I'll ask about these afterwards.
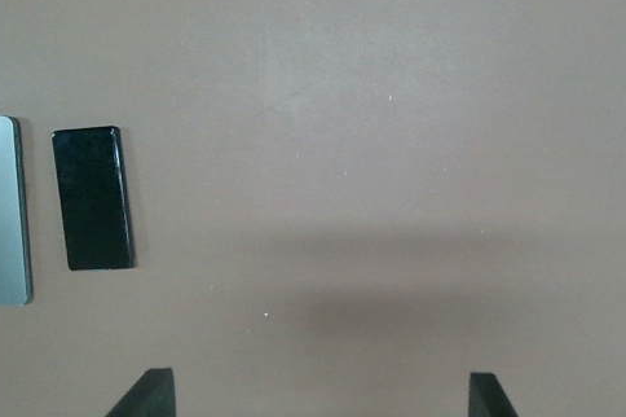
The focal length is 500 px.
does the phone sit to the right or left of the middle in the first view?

Left.

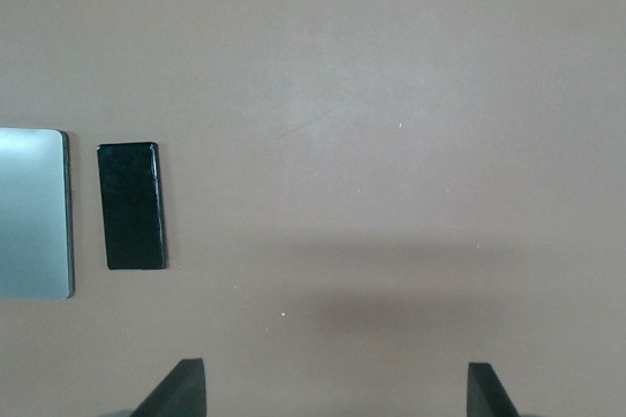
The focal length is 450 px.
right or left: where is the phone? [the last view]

Left.

